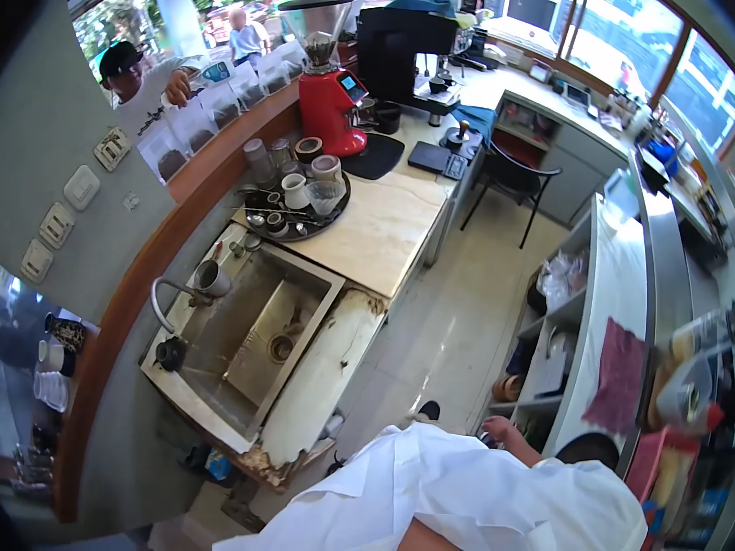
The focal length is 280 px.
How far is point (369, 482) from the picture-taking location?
26.1 cm

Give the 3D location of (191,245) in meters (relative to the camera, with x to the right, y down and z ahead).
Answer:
(-0.527, -0.095, 0.725)

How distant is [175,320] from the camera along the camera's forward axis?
2.441 ft

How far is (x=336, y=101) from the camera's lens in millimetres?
745

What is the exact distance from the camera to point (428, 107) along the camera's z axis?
100.0 cm

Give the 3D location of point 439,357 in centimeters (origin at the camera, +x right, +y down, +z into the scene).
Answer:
(39.8, 45.6, 149.0)

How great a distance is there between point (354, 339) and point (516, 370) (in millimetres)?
1011

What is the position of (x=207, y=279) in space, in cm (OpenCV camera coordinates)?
(-44.8, 0.7, 70.0)

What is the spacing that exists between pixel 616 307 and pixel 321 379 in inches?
39.34

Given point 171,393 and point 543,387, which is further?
point 543,387

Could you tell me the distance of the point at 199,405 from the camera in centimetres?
61.0

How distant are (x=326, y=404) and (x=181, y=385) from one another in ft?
1.429

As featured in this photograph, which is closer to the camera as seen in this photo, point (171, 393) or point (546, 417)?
point (171, 393)

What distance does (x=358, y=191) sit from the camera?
2.800 feet

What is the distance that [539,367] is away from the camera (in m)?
1.020

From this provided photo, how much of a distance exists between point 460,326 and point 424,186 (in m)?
0.950

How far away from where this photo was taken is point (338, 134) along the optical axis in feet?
2.836

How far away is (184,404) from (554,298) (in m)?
1.508

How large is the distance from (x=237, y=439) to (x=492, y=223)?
194.7cm

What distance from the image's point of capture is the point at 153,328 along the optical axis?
66.3 centimetres
